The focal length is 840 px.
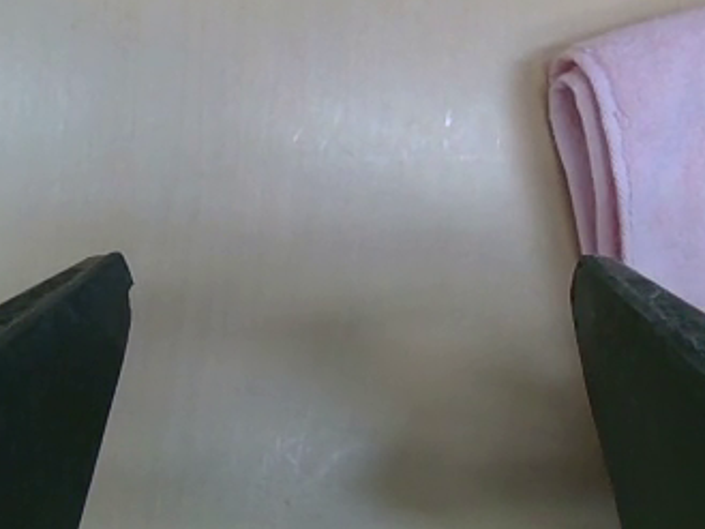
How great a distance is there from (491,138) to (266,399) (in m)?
0.113

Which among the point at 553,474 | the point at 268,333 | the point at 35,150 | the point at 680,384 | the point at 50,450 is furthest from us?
the point at 553,474

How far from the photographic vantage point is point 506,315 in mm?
289

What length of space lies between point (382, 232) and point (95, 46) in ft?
0.342

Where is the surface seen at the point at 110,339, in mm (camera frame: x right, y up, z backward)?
(-41, -12, -146)

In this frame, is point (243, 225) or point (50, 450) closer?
point (50, 450)

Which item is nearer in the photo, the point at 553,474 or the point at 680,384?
the point at 680,384

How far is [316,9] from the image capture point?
10.21 inches

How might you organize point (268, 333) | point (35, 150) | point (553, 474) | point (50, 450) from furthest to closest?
point (553, 474)
point (268, 333)
point (35, 150)
point (50, 450)

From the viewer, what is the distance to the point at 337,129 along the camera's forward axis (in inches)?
10.41

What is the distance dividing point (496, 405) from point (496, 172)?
0.080 m

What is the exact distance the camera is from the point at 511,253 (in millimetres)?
288

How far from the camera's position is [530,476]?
298 mm

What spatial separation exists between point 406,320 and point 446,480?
5.7cm

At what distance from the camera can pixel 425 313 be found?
279mm

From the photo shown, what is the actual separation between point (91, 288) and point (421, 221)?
0.156 m

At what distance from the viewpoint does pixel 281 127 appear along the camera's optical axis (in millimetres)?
259

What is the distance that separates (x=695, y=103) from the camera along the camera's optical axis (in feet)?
0.965

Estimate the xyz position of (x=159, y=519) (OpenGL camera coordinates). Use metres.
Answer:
(-0.056, -0.074, -0.256)

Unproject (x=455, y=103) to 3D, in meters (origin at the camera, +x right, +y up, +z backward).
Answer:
(0.035, 0.054, -0.277)

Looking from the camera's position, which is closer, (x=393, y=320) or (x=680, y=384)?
(x=680, y=384)

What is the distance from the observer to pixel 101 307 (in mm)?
140

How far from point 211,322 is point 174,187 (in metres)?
0.042
